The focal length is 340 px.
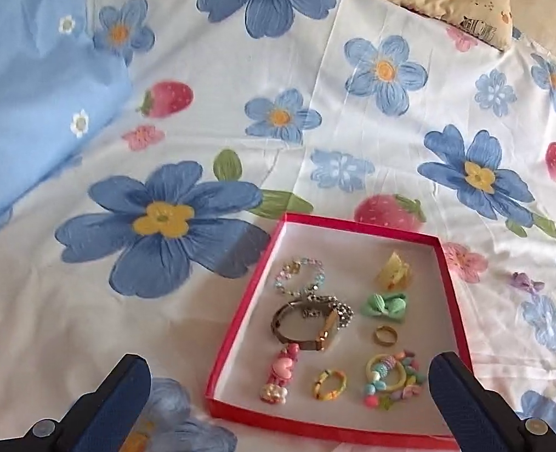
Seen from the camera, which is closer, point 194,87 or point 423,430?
point 423,430

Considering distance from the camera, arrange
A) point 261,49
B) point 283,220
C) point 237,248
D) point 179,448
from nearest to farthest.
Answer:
point 179,448 < point 237,248 < point 283,220 < point 261,49

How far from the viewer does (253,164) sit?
56.0 centimetres

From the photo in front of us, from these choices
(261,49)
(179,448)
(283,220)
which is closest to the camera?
(179,448)

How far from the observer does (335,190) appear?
551 mm

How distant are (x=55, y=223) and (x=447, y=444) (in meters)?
0.50

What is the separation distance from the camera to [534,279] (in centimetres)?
38.5

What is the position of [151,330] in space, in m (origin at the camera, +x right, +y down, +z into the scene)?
(-0.117, 0.094, 0.287)

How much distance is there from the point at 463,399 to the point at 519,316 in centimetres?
36.4

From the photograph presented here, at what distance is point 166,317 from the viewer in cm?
30.4

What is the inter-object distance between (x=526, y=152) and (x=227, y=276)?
725mm

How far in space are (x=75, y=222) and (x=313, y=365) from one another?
0.35 metres

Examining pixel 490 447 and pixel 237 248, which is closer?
pixel 490 447

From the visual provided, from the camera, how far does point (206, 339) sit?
11.45 inches

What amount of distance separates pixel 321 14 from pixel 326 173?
317 mm

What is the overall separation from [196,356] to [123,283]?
124 mm

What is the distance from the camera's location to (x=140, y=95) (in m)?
0.65

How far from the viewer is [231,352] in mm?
272

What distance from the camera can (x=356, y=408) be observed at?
238mm

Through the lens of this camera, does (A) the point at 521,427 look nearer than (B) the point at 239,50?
Yes

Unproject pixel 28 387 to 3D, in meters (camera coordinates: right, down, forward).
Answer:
(-0.225, 0.135, 0.214)

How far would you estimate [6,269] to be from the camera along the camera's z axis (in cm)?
31.0

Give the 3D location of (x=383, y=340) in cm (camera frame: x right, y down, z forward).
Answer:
(10.1, 10.9, 30.3)
